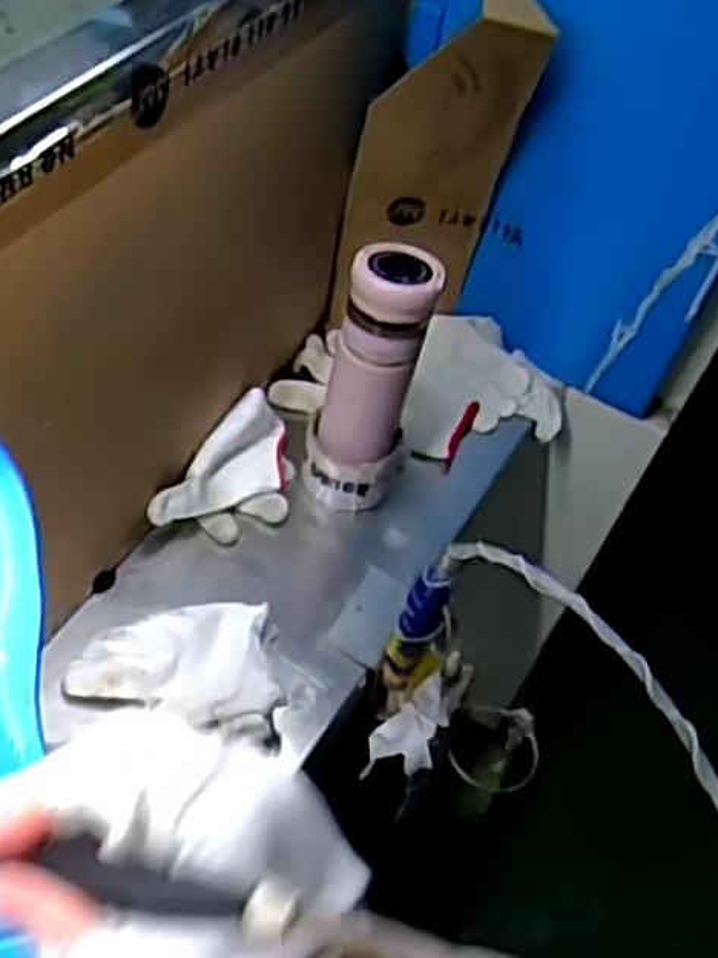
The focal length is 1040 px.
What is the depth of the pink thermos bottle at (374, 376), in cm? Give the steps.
Edge pixels: (406, 243), (337, 511)
True span: about 22.8 cm
Span in the image = sqrt((406 - 337)^2 + (511 - 243)^2) = 277 px
Depth = focal length * true span / span in the image = 1040 * 22.8 / 277 = 85.6 cm
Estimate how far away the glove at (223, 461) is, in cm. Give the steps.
Edge pixels: (266, 393), (151, 524)
True span: about 15.0 cm
Span in the image = sqrt((266 - 151)^2 + (524 - 393)^2) = 174 px
Depth = focal length * true span / span in the image = 1040 * 15.0 / 174 = 89.7 cm
